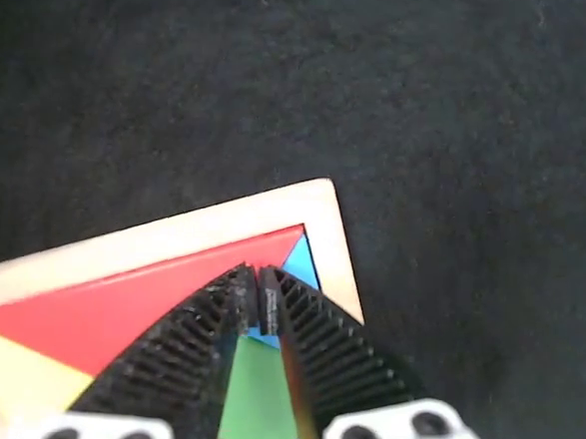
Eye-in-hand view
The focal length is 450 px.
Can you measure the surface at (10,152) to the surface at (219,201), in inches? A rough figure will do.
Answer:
2
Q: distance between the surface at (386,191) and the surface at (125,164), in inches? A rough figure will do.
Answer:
3
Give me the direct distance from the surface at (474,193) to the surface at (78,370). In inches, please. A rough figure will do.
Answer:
5
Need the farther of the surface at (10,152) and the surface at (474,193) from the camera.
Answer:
surface at (474,193)
